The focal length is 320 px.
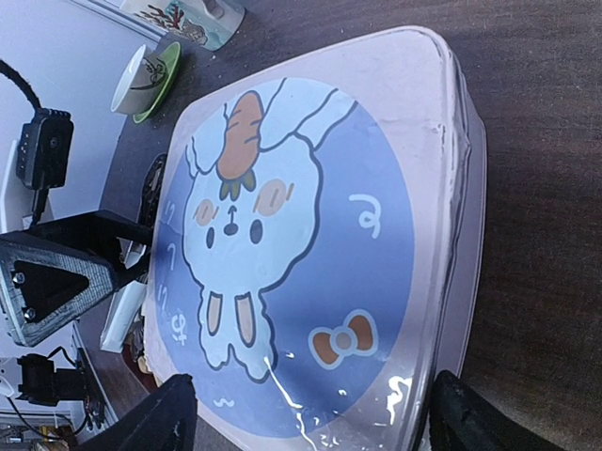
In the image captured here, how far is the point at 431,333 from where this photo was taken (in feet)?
0.25

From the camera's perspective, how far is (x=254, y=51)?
11.64 inches

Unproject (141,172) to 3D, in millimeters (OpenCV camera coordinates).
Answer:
(-244, -76, 428)

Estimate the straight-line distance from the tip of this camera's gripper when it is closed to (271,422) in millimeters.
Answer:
25

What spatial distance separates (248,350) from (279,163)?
0.07 metres

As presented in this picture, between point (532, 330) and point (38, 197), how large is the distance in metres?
0.28

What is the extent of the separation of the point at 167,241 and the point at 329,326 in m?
0.12

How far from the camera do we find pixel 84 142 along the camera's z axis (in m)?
0.58

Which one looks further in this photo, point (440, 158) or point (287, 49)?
point (287, 49)

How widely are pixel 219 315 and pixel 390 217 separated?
84 millimetres

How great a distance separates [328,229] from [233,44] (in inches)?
13.01

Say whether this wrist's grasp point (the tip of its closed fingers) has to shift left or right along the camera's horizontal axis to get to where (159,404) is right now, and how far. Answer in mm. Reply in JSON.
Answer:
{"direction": "left", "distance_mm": 41}

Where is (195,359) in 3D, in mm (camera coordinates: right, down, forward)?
(-53, 65, 138)

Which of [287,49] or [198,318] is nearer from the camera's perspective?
[198,318]

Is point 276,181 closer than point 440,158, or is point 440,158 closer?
point 440,158

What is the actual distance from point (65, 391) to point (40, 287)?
0.47 metres

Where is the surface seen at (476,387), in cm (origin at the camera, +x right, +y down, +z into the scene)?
(7.5, 7.3, 11.4)

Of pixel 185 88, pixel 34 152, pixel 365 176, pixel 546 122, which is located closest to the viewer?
pixel 365 176

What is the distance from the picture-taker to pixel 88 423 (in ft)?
1.42

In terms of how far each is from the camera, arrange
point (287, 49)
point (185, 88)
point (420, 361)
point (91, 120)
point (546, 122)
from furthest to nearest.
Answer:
point (91, 120) > point (185, 88) > point (287, 49) > point (546, 122) > point (420, 361)

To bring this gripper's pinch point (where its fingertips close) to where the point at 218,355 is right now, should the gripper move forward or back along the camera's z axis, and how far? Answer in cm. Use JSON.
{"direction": "forward", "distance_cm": 3.3}

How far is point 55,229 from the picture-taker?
0.17m

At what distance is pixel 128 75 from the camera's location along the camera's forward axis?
1.456 feet

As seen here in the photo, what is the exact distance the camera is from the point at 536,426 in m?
0.09

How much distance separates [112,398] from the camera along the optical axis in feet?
1.24

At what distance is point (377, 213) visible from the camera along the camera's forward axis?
0.295ft

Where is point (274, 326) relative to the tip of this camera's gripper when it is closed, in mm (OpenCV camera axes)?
(-13, -18, 15)
